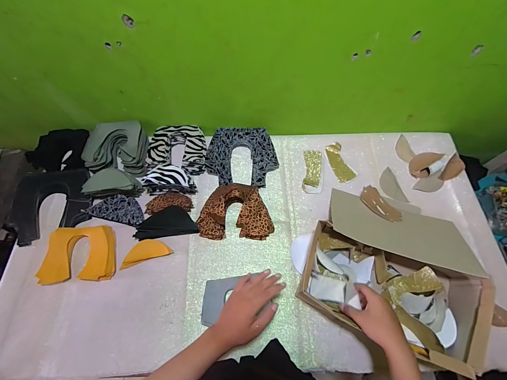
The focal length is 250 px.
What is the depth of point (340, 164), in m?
0.704
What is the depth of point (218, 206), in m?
0.610
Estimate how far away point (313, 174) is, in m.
0.702
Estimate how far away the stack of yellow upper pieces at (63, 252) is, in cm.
58.7
